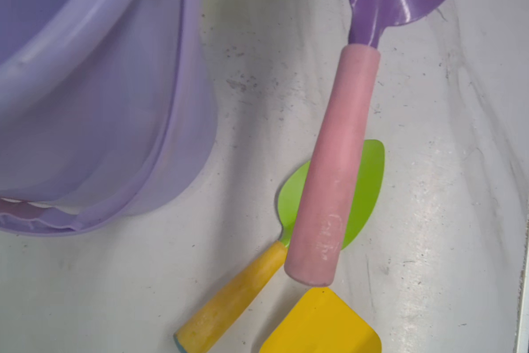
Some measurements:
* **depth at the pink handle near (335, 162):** 13.5 cm
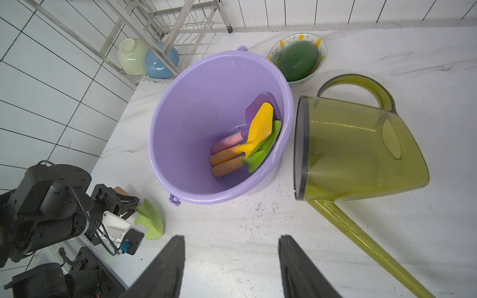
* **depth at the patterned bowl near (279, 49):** 37.8 cm
